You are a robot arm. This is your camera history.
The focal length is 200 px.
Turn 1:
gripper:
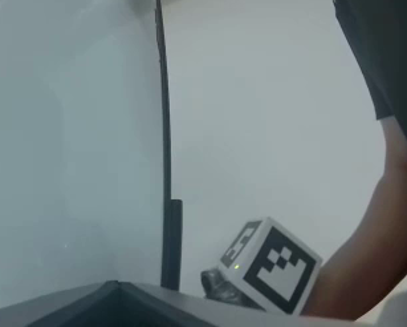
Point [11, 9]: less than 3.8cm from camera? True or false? False
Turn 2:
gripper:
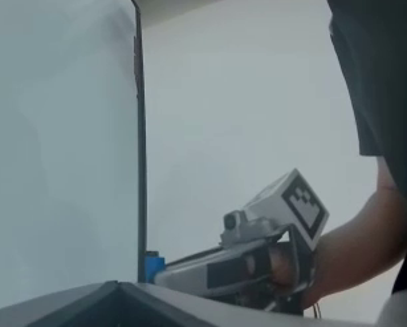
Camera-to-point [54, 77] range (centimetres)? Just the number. 14.3
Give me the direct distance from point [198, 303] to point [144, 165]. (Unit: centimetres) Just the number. 23.5
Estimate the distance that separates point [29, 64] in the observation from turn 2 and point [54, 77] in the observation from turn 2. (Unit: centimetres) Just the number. 2.8
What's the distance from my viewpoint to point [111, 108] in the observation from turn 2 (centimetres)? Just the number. 24.1
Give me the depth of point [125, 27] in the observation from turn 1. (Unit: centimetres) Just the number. 25.4
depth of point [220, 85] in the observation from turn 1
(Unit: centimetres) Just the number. 98.6
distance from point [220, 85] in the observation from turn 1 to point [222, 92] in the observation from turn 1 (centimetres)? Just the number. 4.0
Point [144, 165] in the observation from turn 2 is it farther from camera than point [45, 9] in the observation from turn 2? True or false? True
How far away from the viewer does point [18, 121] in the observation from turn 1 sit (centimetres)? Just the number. 8.6
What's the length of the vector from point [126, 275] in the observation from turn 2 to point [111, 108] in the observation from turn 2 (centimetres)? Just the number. 21.6
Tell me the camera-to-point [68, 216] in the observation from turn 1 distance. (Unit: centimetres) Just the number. 11.8
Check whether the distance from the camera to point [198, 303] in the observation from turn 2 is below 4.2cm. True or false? False
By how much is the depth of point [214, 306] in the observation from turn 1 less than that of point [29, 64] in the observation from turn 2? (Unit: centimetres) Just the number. 3.7
